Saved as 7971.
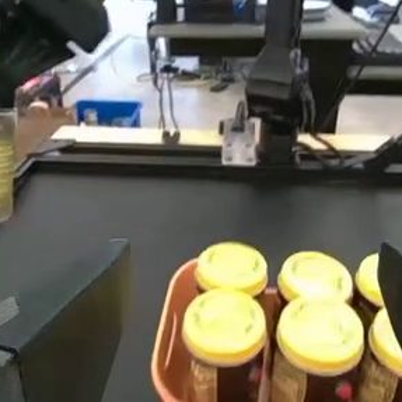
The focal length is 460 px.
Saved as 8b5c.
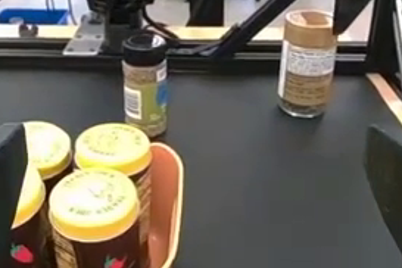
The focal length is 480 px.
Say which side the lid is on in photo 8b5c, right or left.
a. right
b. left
b
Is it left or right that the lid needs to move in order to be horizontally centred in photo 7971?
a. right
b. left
b
